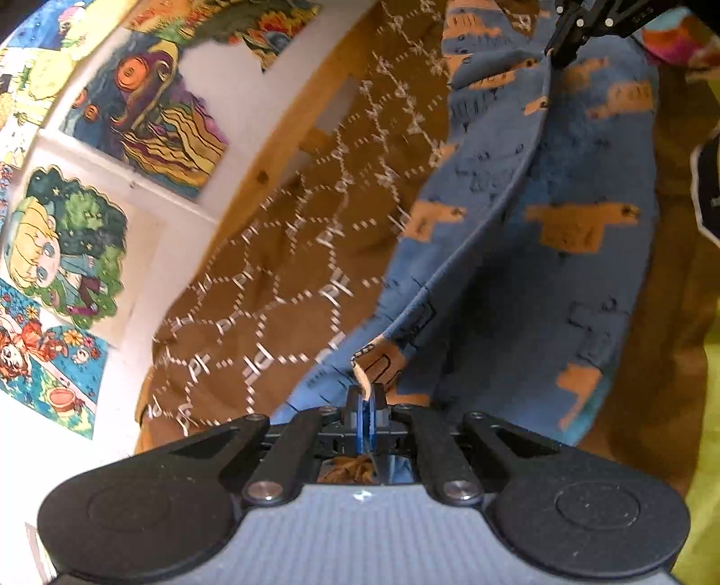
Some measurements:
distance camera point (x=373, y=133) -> 44.2 cm
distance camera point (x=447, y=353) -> 20.3 cm
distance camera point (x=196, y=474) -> 6.1 cm
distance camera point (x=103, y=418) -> 50.7 cm
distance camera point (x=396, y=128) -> 39.6 cm
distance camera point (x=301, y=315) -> 28.8 cm
